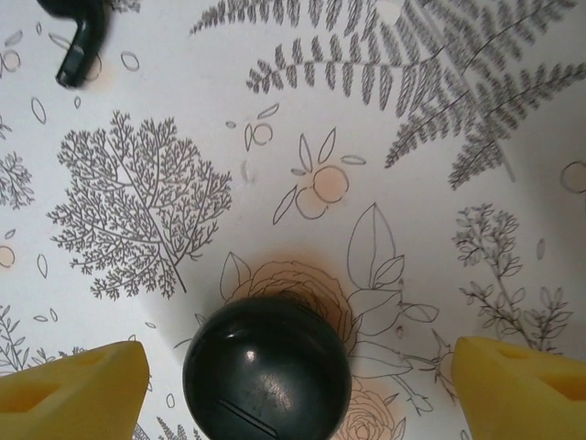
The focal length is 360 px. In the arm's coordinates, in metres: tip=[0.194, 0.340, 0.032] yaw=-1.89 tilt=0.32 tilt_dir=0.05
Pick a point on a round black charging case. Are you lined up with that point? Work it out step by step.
Round black charging case: at (265, 371)
Where the gripper would land: (301, 350)
Error right in the image ≈ -0.010 m
Error up in the image ≈ -0.006 m
Image right, in the arm's axes = (cos(yaw), sin(yaw)) = (cos(-1.89), sin(-1.89)) = (-0.314, -0.949)
Image up, in the arm's axes = (-sin(yaw), cos(yaw)) = (0.949, -0.314)
Move = error right * image right + error up * image up = -0.010 * (-0.314, -0.949) + (-0.006) * (0.949, -0.314) = (-0.003, 0.011) m
New position = tip + move = (0.194, 0.340) + (-0.003, 0.011) = (0.191, 0.351) m
Length of the move = sqrt((-0.003)^2 + 0.011^2) = 0.011 m
Lined up (within 0.02 m)? 0.011 < 0.02, so yes
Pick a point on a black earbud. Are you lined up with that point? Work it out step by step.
Black earbud: at (78, 37)
Where the gripper would land: (301, 350)
Error right in the image ≈ -0.064 m
Error up in the image ≈ 0.087 m
Image right, in the arm's axes = (cos(yaw), sin(yaw)) = (cos(-1.89), sin(-1.89)) = (-0.314, -0.949)
Image up, in the arm's axes = (-sin(yaw), cos(yaw)) = (0.949, -0.314)
Move = error right * image right + error up * image up = -0.064 * (-0.314, -0.949) + 0.087 * (0.949, -0.314) = (0.103, 0.033) m
New position = tip + move = (0.194, 0.340) + (0.103, 0.033) = (0.297, 0.373) m
Length of the move = sqrt(0.103^2 + 0.033^2) = 0.108 m
Lined up (within 0.02 m)? 0.108 >= 0.02, so no
